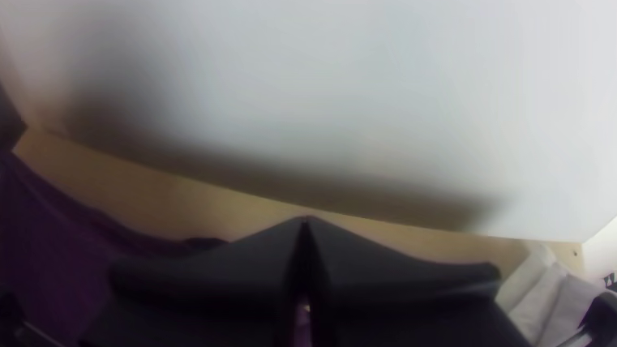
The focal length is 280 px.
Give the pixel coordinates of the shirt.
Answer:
[72, 249]

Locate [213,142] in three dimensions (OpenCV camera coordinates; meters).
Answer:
(-0.160, -0.051, 0.448)

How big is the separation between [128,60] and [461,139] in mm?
504

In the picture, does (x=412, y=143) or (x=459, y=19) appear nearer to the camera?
(x=459, y=19)

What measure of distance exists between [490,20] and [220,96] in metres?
0.350

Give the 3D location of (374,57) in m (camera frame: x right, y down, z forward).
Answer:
(0.071, -0.122, 0.272)

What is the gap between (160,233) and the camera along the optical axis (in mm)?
298

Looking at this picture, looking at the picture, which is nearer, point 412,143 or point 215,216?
point 215,216

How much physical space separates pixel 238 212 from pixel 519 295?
32.6 cm

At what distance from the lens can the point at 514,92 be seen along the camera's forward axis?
0.248 metres

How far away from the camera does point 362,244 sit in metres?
0.065

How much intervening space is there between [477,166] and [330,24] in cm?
28.4

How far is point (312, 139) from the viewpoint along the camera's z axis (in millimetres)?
392

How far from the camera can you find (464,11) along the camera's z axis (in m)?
0.202

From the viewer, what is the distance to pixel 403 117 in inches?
12.78

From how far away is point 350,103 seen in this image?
32.8 centimetres

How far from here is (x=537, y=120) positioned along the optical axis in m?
0.263
